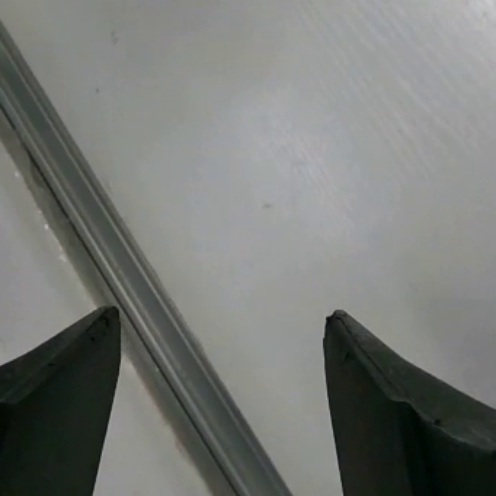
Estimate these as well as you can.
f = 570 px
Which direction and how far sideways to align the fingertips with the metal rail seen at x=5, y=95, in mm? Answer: left: 195 mm
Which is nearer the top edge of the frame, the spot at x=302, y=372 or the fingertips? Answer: the fingertips
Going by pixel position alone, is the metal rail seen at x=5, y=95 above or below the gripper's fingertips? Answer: above
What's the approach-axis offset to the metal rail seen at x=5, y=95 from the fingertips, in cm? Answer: about 31.9 cm
